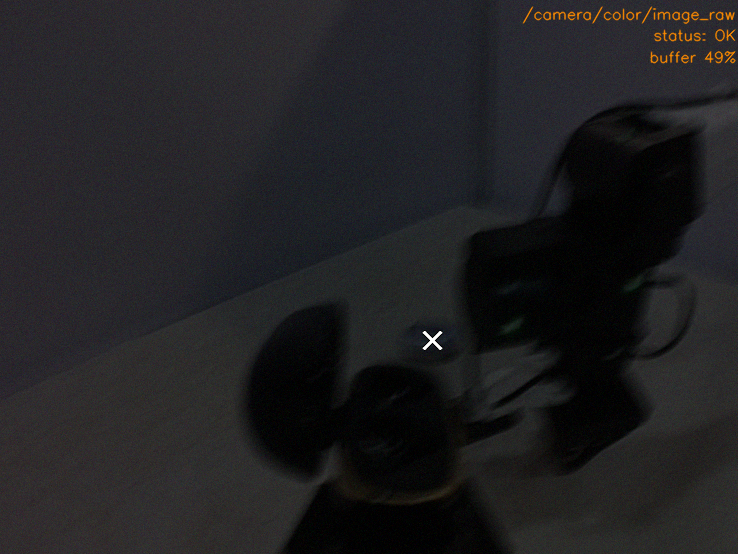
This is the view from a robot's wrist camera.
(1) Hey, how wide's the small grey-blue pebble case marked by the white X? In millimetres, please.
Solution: About 44 millimeters.
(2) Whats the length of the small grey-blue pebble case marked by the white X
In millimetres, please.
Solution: close to 63 millimeters
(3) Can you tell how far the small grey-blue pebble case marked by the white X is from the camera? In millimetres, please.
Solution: Somewhere near 499 millimeters.
